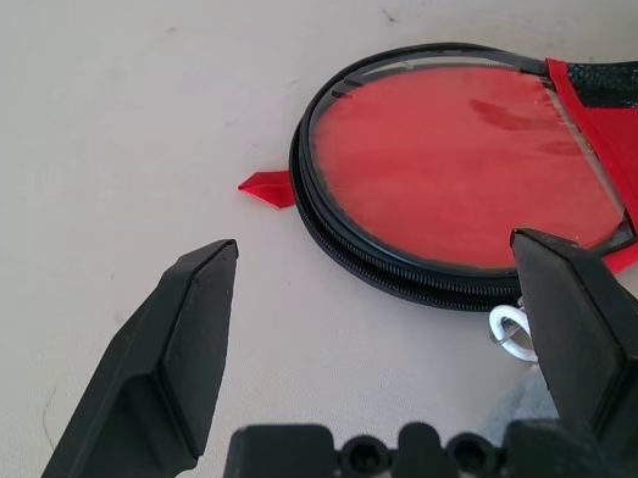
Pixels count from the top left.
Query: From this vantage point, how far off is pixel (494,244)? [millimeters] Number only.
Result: 227
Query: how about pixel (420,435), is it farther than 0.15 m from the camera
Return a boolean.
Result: false
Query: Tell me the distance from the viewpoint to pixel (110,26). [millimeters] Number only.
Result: 359
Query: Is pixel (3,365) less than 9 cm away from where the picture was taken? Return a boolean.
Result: false
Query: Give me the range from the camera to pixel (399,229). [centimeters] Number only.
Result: 23.3
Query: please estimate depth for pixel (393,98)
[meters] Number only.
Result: 0.289
